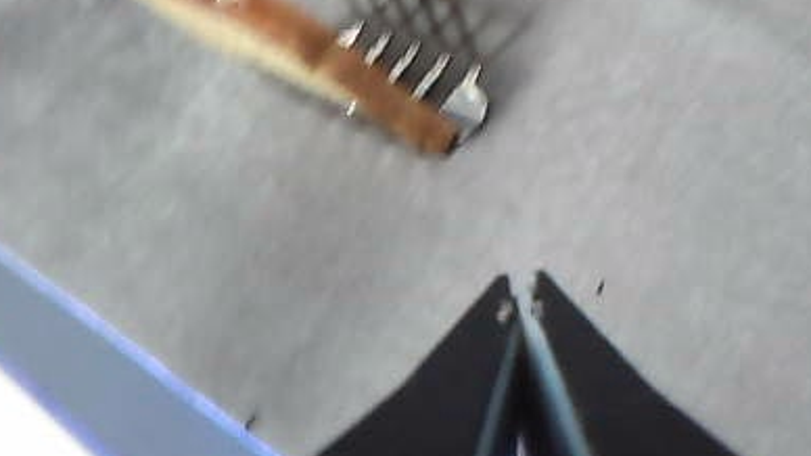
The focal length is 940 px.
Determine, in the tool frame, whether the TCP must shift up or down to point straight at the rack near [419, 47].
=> Down.
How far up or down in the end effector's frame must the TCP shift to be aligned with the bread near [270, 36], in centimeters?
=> 2.5 centimeters down.
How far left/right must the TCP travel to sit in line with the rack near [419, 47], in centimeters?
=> 5.2 centimeters to the left.
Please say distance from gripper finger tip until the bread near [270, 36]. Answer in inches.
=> 9.7 inches.
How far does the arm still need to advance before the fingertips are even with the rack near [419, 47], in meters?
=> 0.351 meters.
